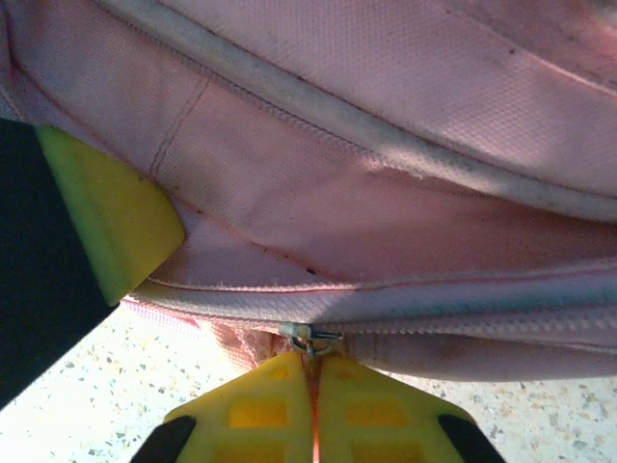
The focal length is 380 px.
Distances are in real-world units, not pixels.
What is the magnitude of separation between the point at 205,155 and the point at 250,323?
0.045 meters

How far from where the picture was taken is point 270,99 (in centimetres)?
8.8

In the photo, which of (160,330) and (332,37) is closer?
(332,37)

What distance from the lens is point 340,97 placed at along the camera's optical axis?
0.270 feet

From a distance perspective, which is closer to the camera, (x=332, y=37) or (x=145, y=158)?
(x=332, y=37)

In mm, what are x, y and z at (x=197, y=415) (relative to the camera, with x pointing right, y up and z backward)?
(-19, -31, -64)

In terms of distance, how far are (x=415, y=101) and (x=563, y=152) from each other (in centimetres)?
3.1

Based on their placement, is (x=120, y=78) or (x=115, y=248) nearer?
(x=115, y=248)

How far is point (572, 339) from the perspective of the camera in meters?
0.070

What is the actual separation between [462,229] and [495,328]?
2.7 centimetres

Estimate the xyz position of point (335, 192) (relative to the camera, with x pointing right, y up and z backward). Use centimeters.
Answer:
(0.7, 1.1, -9.5)

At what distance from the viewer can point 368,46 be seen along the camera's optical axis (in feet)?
0.250

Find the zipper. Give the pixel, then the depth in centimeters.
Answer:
[482, 323], 7.5 centimeters

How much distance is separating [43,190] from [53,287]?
0.056ft

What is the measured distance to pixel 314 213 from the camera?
9.6 centimetres

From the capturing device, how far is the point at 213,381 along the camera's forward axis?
150mm

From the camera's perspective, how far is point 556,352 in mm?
101

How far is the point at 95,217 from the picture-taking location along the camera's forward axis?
7.0 cm
